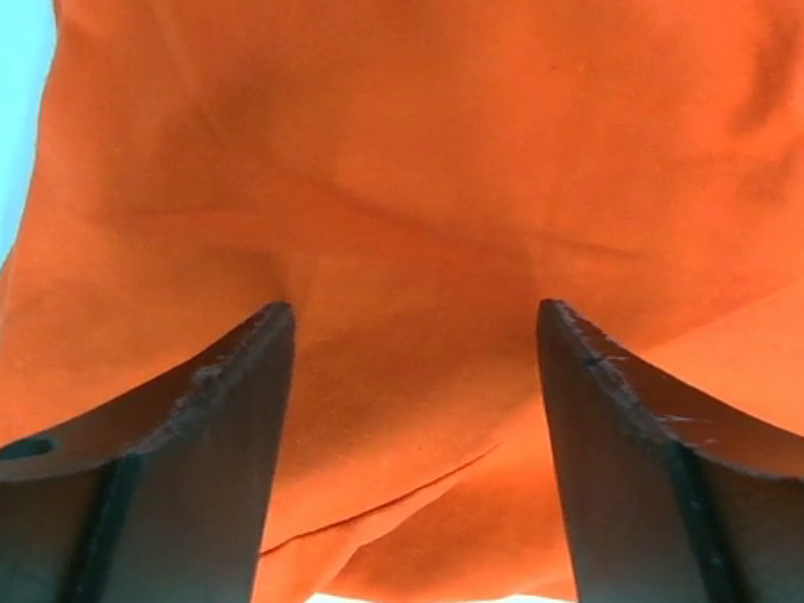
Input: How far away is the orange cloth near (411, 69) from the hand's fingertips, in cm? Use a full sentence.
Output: The gap from the gripper tips to the orange cloth near (411, 69) is around 5.0 centimeters.
